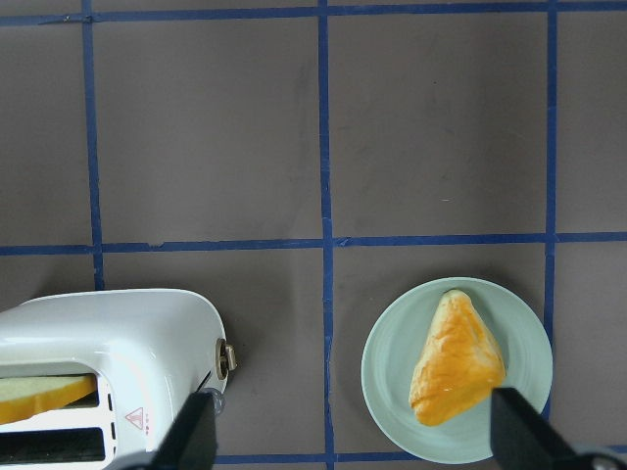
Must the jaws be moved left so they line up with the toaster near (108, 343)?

yes

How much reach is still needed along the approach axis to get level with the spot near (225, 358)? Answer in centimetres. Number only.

28

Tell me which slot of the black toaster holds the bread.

The toaster is white, not black, and the bread is in the slot nearer the top of the photo.

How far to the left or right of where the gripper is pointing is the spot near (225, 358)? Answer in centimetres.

10 to the left

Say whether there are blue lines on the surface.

Yes, blue lines form a grid on the surface.

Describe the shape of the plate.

The plate is round.

